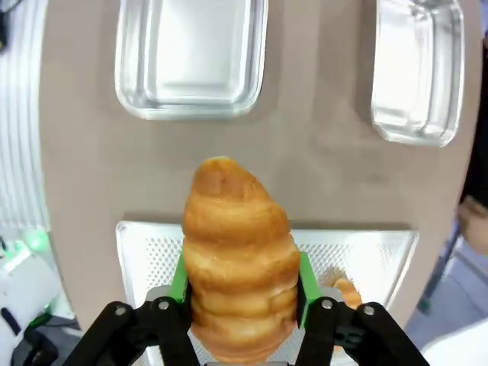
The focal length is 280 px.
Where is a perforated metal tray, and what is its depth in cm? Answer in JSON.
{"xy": [374, 258], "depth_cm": 35.9}
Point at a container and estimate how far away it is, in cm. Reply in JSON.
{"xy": [191, 55], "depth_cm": 25.6}
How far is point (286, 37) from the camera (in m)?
0.258
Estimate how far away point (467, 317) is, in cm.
179.8
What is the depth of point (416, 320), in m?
1.680
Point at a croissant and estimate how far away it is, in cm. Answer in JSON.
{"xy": [241, 255], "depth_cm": 10.5}
